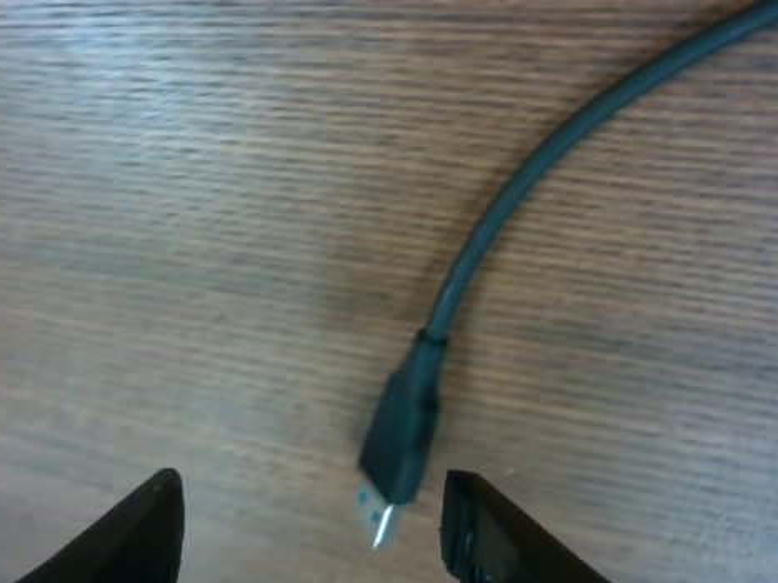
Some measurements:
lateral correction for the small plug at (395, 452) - right
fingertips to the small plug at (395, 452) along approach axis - 23 millimetres
